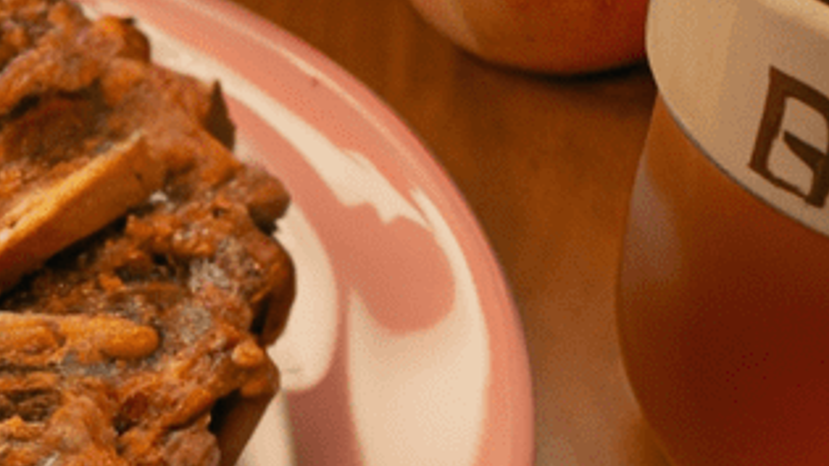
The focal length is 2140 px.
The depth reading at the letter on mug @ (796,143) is 262 millimetres.
